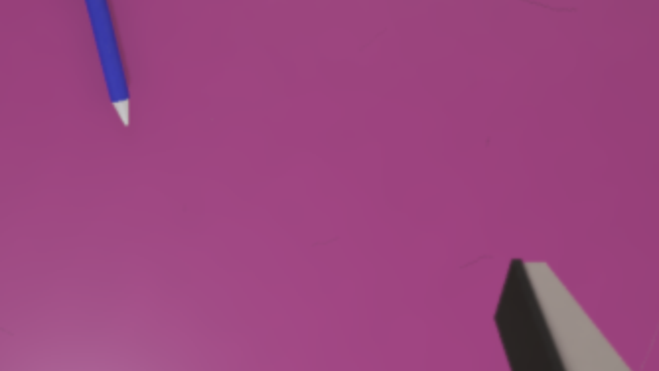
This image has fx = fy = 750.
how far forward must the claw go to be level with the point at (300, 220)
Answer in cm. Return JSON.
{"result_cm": 16.8}

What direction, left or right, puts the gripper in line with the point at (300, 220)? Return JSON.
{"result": "right"}

